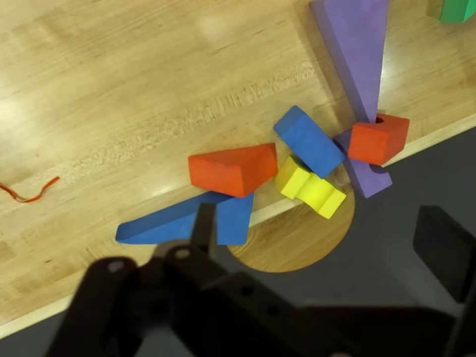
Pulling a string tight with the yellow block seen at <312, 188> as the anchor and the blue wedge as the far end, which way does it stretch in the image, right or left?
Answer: Left.
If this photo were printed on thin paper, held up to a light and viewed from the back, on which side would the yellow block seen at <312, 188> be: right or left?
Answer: Left.
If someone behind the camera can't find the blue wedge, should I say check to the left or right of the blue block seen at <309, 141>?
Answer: Left.
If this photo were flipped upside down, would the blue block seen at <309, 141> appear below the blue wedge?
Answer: Yes.
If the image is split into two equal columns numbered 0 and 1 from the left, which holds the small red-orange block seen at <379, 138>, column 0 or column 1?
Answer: Column 1.
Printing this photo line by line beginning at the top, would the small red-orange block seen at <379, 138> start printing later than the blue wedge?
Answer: No.
